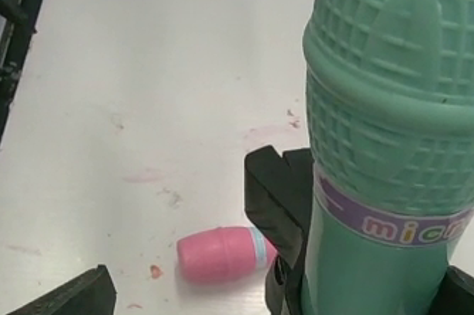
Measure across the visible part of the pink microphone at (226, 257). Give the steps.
Actual size: about 4.5 cm
Edge pixels: (219, 227), (232, 279)
Size in the image = sqrt((232 - 219)^2 + (279 - 227)^2) = 54 px
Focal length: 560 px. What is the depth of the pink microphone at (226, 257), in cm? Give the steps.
Depth = focal length * actual size / size in the image = 560 * 4.5 / 54 = 46.7 cm
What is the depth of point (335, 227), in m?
0.122
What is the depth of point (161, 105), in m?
0.572
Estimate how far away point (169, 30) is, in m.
0.626
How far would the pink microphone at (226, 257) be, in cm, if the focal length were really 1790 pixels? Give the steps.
Depth = focal length * actual size / size in the image = 1790 * 4.5 / 54 = 149.2 cm
